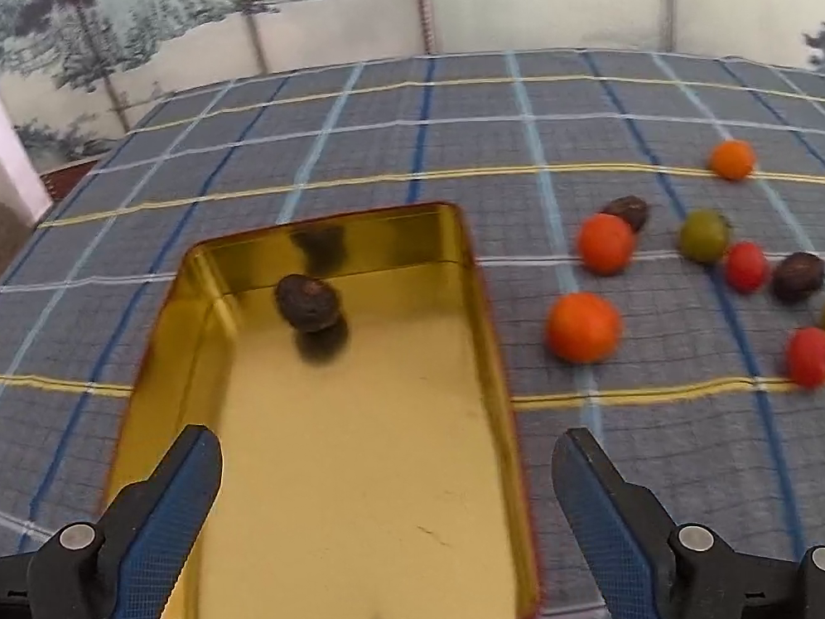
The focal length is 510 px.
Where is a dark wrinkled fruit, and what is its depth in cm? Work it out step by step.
Pixel: (310, 303)
Edges: (277, 306), (338, 298)
Size in the image = √((338 - 277)² + (306 - 298)²) = 62 px
Physical size ≈ 3.6 cm
Distance = focal length · physical size / size in the image = 510 · 3.6 / 62 = 29.6 cm
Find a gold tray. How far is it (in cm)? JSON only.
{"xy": [370, 516], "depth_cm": 21.5}
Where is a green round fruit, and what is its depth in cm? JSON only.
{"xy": [706, 232], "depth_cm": 27.4}
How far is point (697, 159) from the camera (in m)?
0.377
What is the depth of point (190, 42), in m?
1.147
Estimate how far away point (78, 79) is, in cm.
122.8
